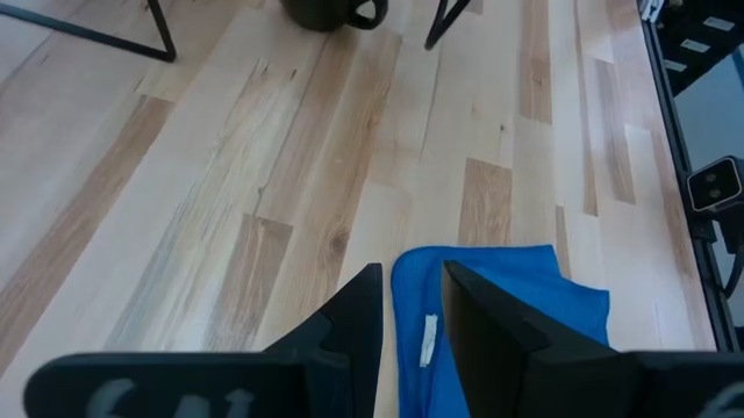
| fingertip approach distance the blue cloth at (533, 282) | 17 cm |
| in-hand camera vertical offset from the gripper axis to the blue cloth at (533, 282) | 10 cm down |
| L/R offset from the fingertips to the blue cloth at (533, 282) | 12 cm to the right |
